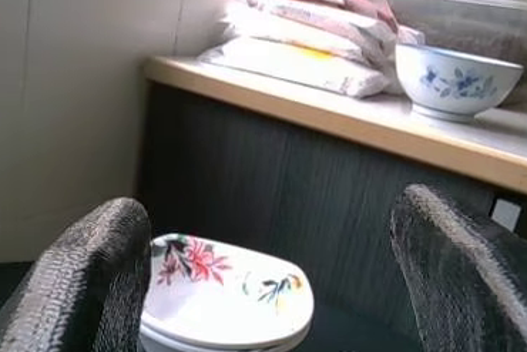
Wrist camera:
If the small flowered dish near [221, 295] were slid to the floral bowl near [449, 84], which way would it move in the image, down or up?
up

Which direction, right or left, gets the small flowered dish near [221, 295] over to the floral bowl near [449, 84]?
right

